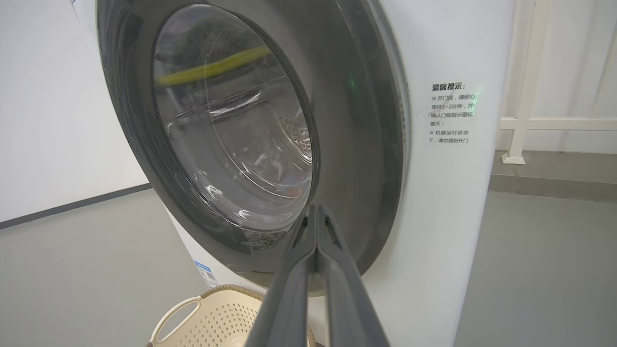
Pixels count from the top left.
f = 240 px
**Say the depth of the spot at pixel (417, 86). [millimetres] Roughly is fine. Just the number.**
168

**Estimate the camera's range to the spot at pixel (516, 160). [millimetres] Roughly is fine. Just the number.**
807

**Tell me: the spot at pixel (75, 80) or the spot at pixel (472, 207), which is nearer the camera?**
spot at pixel (472, 207)

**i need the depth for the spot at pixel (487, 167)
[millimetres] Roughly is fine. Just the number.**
170

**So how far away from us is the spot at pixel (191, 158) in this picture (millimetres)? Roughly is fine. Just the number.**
391

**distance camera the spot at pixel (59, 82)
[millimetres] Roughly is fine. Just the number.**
1114

